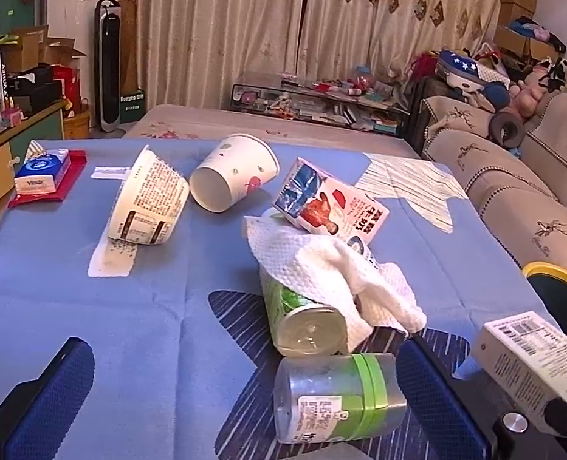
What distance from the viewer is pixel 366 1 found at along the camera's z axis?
2.410 m

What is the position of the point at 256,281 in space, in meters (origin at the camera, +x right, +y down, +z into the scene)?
(-0.022, 0.044, 0.315)

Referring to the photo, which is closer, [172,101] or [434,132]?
[434,132]

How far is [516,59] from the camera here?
2082mm

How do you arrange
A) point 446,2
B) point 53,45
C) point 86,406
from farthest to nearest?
1. point 446,2
2. point 53,45
3. point 86,406

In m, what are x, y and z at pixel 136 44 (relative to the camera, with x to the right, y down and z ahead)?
(-1.067, -1.415, 2.414)

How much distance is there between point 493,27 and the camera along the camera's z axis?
2321 millimetres

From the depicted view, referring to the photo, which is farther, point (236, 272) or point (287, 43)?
point (287, 43)

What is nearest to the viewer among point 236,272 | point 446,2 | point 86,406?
point 86,406

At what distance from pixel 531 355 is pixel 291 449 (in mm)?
174

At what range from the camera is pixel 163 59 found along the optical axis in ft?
8.305

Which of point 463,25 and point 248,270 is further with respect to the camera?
point 463,25

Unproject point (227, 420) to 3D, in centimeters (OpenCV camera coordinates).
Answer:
(-3.2, 11.7, 20.6)

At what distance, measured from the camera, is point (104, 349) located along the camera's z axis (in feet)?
0.750

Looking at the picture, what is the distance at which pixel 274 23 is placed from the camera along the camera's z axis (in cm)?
253.5

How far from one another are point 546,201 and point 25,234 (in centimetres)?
169.1

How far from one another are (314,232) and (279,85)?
2.567 meters

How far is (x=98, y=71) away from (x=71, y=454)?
245.4 cm

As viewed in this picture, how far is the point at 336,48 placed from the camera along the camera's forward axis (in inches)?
105.02

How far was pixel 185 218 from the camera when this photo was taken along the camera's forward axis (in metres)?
0.375

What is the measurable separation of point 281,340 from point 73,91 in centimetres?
233.8

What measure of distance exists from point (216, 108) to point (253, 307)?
2660 mm

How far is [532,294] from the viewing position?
373 millimetres
